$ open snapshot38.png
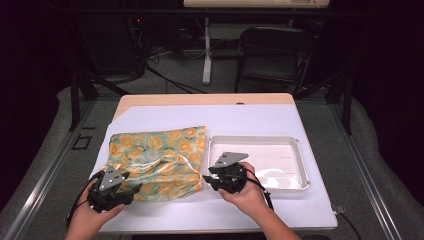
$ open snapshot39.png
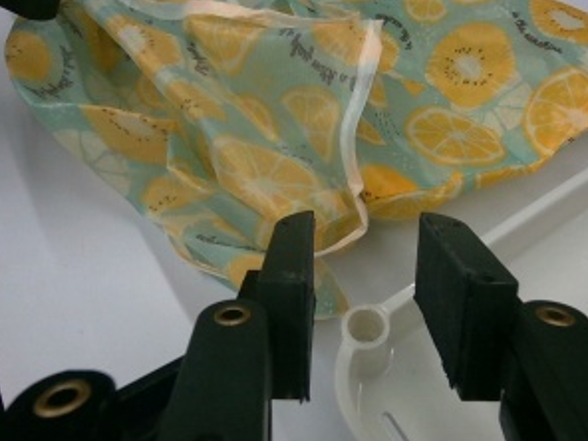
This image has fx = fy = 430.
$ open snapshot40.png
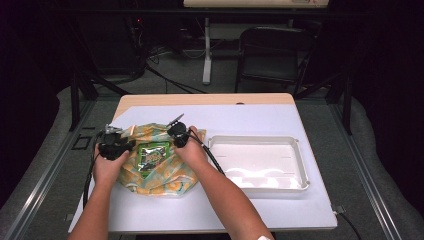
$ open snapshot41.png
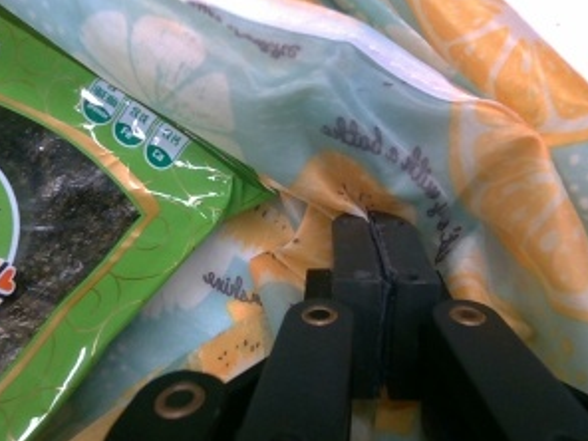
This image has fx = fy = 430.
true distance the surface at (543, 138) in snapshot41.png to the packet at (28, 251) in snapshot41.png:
0.107 meters
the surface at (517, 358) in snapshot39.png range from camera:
0.067 meters
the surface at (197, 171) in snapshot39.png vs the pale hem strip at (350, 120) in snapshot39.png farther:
The surface at (197, 171) in snapshot39.png
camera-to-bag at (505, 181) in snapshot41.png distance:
0.075 meters
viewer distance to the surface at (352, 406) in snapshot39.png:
0.139 meters
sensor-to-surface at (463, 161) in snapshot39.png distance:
0.184 meters
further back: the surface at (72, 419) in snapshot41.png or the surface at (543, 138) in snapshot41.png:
The surface at (72, 419) in snapshot41.png
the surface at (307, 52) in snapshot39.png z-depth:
0.165 meters
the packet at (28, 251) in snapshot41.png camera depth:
0.098 meters
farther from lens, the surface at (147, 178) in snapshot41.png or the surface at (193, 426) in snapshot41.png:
The surface at (147, 178) in snapshot41.png
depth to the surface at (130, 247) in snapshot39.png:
0.221 meters
